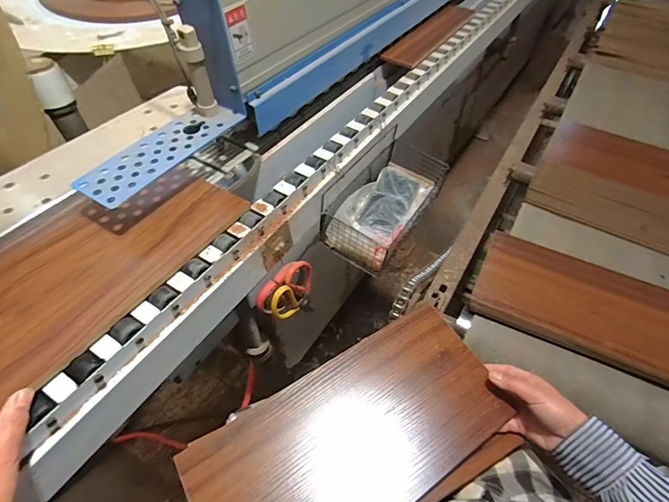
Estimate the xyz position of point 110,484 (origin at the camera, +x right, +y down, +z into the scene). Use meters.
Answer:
(-0.628, 0.664, 1.150)

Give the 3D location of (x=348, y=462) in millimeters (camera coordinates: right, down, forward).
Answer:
(19, 261, 473)

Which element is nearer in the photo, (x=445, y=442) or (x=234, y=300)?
(x=445, y=442)

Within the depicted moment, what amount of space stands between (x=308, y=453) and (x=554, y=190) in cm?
76.9

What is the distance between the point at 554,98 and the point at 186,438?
1.675 m

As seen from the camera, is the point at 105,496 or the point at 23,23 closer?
the point at 23,23

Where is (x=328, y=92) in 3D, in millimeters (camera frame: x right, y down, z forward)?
(-8, -307, 745)

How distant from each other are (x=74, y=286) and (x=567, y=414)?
0.600 m

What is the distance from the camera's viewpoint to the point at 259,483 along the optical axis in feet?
1.463

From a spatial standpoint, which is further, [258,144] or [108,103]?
[108,103]

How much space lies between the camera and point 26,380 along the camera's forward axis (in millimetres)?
399

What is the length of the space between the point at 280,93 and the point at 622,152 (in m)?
0.794

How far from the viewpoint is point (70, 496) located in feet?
3.699

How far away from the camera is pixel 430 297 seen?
784 mm

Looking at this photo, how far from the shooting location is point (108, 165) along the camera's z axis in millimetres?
525

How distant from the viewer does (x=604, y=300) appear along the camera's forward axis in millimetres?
670

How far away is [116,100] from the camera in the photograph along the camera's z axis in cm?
199.3

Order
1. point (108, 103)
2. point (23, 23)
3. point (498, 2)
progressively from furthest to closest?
point (108, 103)
point (498, 2)
point (23, 23)

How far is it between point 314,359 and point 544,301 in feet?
2.877

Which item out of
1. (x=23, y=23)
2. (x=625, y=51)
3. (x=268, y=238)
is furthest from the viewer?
(x=625, y=51)

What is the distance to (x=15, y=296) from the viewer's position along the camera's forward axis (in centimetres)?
46.1

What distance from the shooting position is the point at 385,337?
54.8cm

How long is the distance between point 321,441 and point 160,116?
1.821ft
